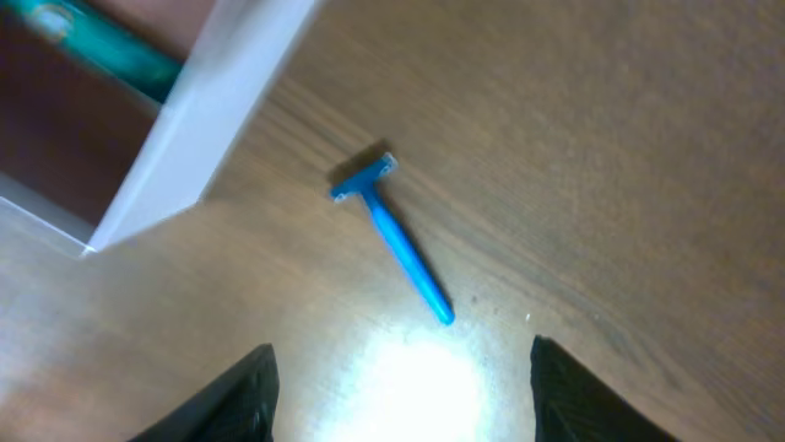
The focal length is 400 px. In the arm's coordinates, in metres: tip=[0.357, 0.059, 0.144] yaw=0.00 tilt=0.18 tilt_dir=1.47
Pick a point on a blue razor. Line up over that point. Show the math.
Blue razor: at (358, 186)
Where the gripper would land: (385, 216)
Offset right in the image ≈ -0.015 m
Offset up in the image ≈ 0.017 m
Image right, in the arm's axes = (cos(yaw), sin(yaw)) = (cos(0.00), sin(0.00)) = (1.000, 0.000)
Image up, in the arm's axes = (-sin(yaw), cos(yaw)) = (0.000, 1.000)
Move = offset right × image right + offset up × image up = -0.015 × (1.000, 0.000) + 0.017 × (0.000, 1.000) = (-0.015, 0.017) m
Goal = tip + move = (0.357, 0.059) + (-0.015, 0.017) = (0.342, 0.076) m
Distance to move = √((-0.015)² + 0.017²) = 0.023 m
Lined up to begin with (within 0.02 m)? 0.023 ≥ 0.02, so no
